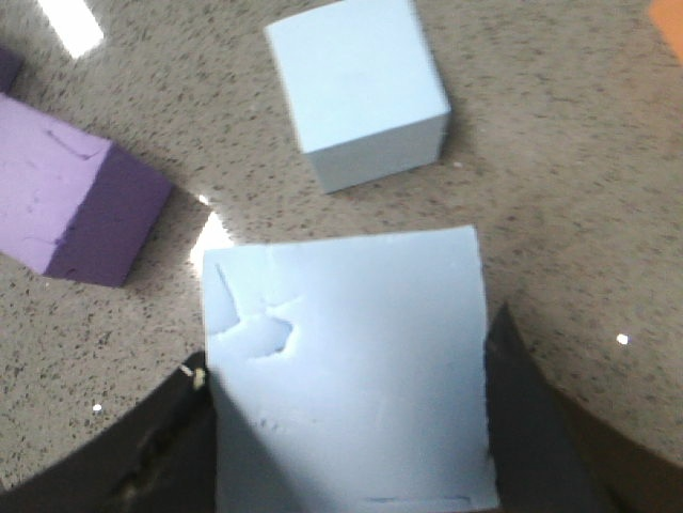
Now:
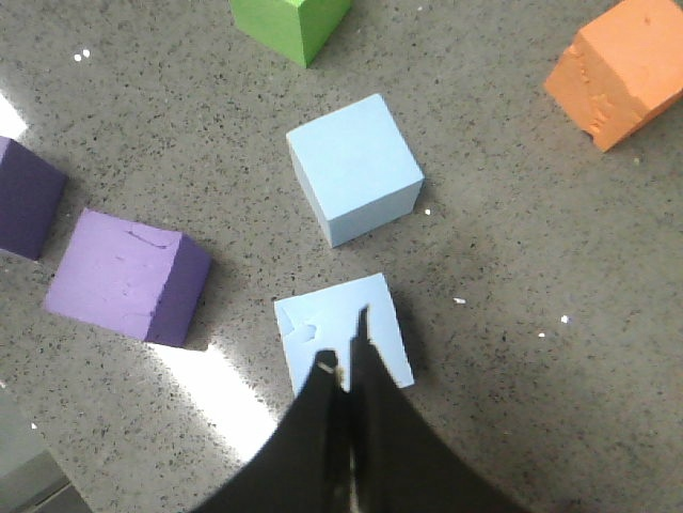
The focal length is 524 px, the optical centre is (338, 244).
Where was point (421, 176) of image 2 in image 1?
[442, 109]
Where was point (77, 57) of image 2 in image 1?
out of view
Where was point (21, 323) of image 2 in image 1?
out of view
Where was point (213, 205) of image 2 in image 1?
[186, 118]
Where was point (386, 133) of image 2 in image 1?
[407, 40]
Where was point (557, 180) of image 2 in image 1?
[645, 144]
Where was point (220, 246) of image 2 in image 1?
[186, 170]
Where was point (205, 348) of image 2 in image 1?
[148, 294]
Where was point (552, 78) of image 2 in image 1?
[663, 2]
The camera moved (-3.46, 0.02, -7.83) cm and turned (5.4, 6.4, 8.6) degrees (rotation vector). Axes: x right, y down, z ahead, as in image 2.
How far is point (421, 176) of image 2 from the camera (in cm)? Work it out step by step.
Same point in image 1: (442, 109)
Lens distortion: small
With the camera's turn undone = (442, 109) rotated by (-5.4, -6.4, -8.6) degrees = (364, 153)
Shift in x = 364 − 421 = -57 px
Pixels from centre = 364 − 338 = 26 px
Depth = (focal length × move right − pixels from centre × move ahead) / shift = (524 × (-3.46) − 26 × (-7.83)) / (-57) = (-1813.04 − (-203.58)) / (-57) = -1609.46 / (-57) = 28.2 cm
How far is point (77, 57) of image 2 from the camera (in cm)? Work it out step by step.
Same point in image 1: out of view, so can't triangulate
Depth by eye ≈ 37.7 cm
